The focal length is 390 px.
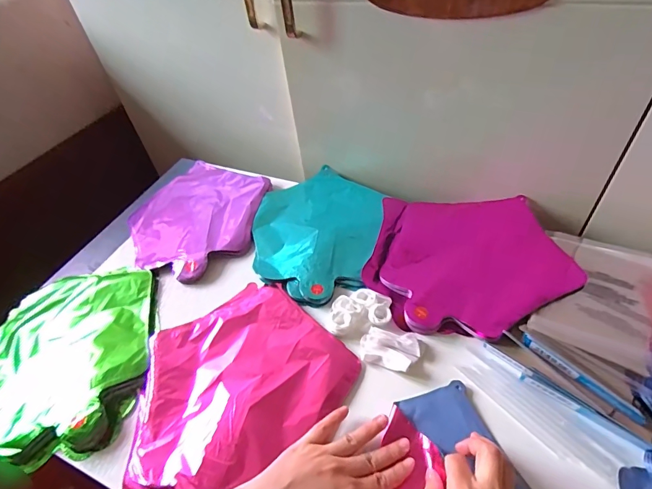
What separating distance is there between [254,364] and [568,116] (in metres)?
0.612

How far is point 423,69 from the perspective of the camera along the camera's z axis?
0.674 m

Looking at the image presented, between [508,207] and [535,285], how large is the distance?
14.1 centimetres

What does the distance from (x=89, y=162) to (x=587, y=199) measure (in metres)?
1.066

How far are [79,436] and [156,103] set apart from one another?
0.909 metres

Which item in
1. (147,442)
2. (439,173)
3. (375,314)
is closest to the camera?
(147,442)

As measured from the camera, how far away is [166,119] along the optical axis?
1.113m

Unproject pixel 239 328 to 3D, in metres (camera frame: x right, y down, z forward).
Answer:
(-0.106, 0.104, 0.485)

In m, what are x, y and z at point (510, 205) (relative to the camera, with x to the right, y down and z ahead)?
(0.272, -0.058, 0.580)

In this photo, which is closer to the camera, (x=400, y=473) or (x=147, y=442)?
(x=400, y=473)

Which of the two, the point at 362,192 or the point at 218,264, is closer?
the point at 218,264

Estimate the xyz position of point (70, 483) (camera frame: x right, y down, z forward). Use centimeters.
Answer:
(-53.7, 50.3, 82.7)

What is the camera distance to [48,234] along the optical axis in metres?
0.933

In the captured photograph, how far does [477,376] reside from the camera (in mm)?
425

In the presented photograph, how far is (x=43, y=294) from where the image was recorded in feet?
1.843

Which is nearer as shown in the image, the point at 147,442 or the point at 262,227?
the point at 147,442

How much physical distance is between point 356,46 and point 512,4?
0.813 feet

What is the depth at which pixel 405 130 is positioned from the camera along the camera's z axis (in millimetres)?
713

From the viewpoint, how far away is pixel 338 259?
1.777 ft

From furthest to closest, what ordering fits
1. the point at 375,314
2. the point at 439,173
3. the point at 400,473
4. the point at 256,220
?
the point at 439,173, the point at 256,220, the point at 375,314, the point at 400,473

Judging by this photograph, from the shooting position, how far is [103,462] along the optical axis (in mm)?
408

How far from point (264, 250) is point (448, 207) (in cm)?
28.4

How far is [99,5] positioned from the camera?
854 millimetres
